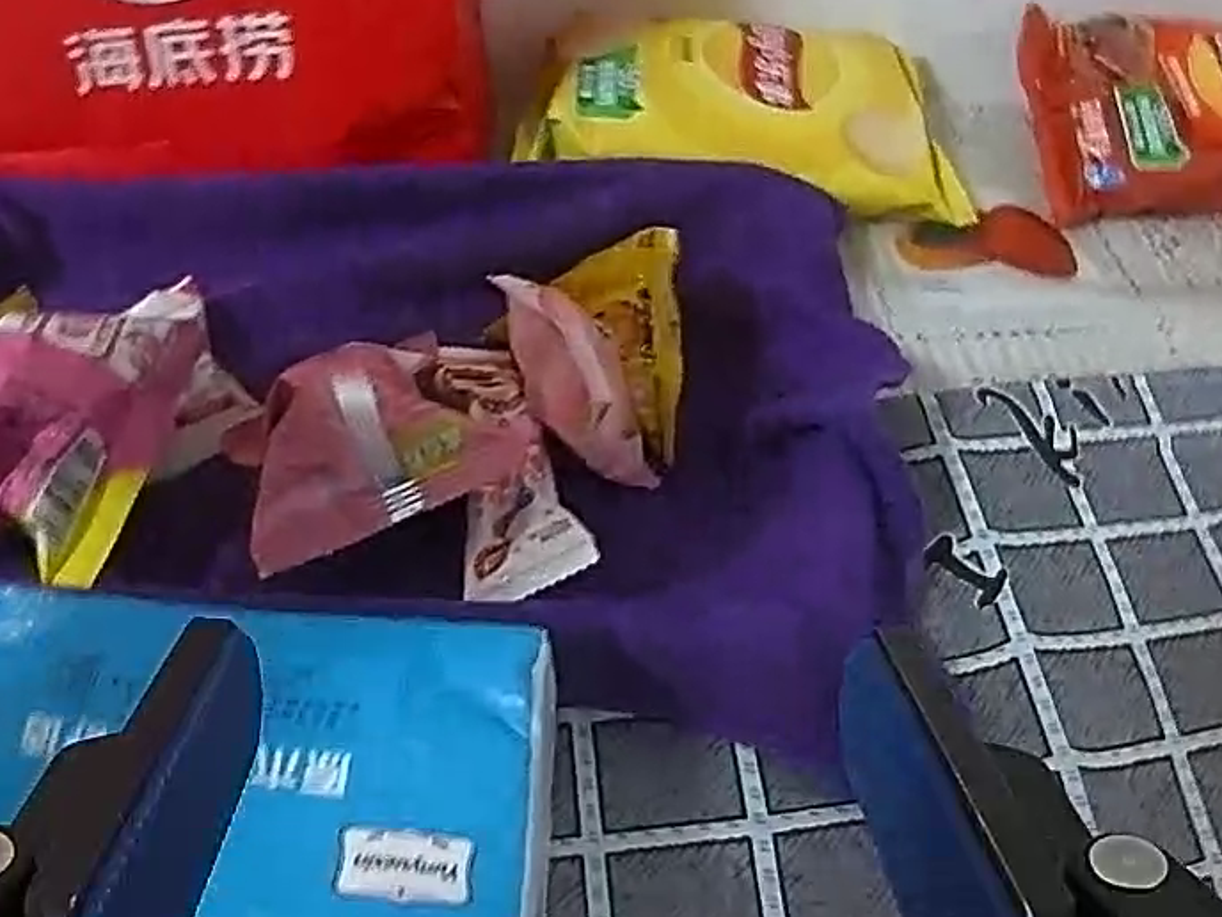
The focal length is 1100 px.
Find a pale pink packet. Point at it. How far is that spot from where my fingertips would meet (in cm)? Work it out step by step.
Where the fingertips would meet: at (560, 662), depth ≈ 12.9 cm
Pale pink packet: at (574, 374), depth ≈ 30.3 cm
Ahead = object depth − fingertip depth = 30.3 − 12.9 = 17.4 cm
Right of the fingertips ≈ 0.5 cm
Down from the fingertips ≈ -3.3 cm
Distance = √(ahead² + right² + down²) = √(17.4² + 0.5² + (-3.3)²) = 17.7 cm
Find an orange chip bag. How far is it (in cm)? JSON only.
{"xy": [1155, 116], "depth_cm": 44.2}
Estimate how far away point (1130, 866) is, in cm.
7.1
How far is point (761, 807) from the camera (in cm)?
26.3
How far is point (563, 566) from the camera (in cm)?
28.1
